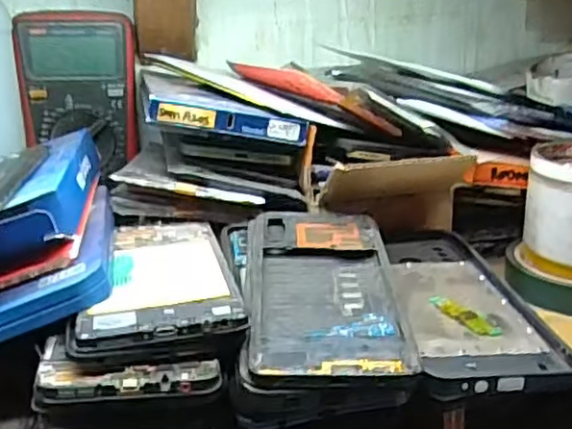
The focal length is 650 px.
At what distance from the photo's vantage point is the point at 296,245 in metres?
0.367

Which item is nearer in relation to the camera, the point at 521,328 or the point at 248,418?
the point at 248,418

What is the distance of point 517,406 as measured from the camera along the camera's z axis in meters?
0.509

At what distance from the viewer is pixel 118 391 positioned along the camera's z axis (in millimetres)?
260

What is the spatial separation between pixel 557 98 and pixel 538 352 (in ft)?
0.836

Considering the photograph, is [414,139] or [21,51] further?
[21,51]

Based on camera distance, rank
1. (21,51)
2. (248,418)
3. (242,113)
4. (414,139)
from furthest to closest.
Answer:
(21,51)
(414,139)
(242,113)
(248,418)

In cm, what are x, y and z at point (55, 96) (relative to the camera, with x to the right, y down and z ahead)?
(-17.9, -9.1, 51.5)

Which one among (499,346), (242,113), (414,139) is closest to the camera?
(499,346)

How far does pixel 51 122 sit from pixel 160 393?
1.056ft

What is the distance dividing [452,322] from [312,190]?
13.4 centimetres

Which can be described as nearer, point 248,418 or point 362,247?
point 248,418

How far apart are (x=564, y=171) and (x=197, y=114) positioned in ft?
0.767

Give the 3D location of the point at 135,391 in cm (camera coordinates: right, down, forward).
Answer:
(-6.0, 7.0, 26.1)

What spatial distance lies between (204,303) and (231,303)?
13mm

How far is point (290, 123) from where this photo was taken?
404 millimetres

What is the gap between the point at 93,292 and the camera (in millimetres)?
296

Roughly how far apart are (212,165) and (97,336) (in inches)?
6.81

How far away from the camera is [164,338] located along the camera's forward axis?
0.887 feet

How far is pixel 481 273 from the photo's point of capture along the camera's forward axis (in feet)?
1.277

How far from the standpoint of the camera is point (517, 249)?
0.450 metres

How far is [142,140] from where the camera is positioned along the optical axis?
1.788 ft

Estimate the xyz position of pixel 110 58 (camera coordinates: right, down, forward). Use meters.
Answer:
(-0.137, -0.122, 0.516)
